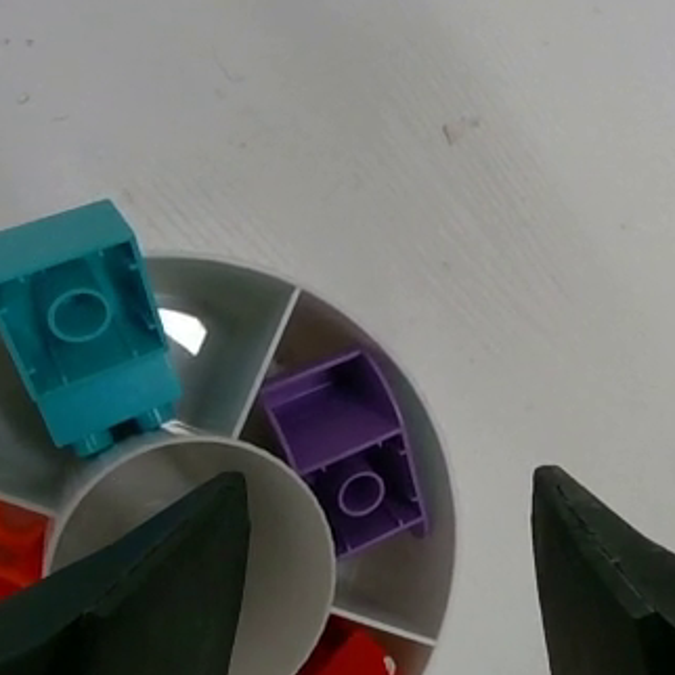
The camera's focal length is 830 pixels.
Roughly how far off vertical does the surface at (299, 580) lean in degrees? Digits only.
25

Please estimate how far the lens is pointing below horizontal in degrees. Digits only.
72

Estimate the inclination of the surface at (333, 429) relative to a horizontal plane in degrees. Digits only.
55

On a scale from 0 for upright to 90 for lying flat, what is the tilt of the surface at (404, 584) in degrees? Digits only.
29

